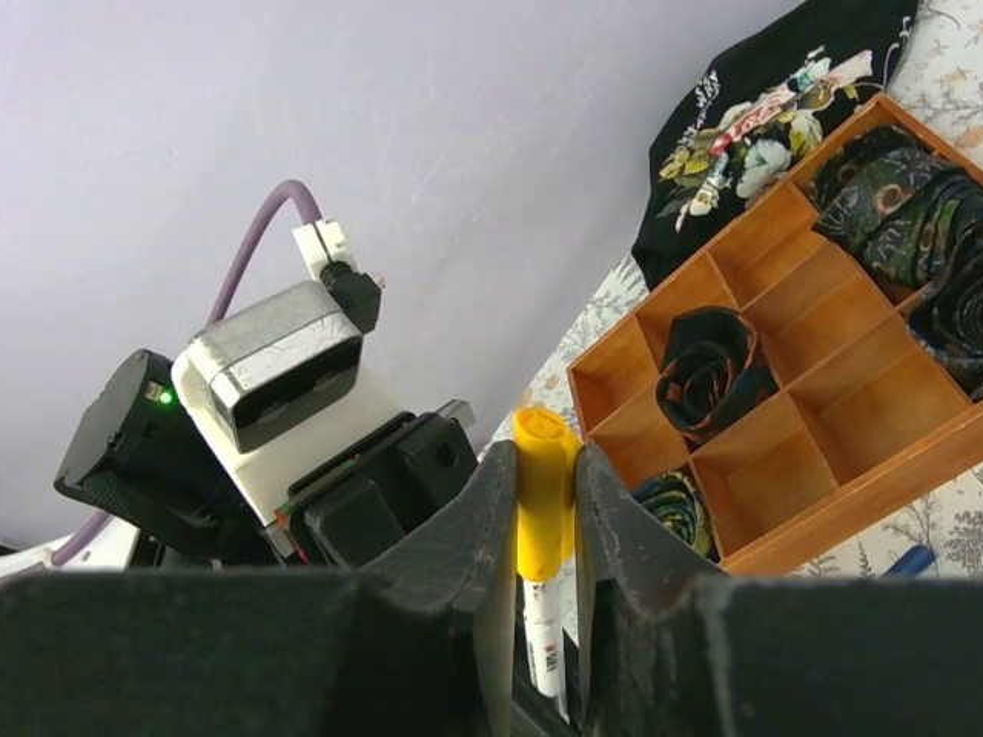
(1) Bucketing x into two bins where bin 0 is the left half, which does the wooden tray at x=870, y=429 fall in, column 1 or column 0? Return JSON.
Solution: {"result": "column 1"}
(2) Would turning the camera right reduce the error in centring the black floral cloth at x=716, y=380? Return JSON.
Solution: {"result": "yes"}
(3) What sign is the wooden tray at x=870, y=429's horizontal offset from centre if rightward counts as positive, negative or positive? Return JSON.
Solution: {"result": "positive"}
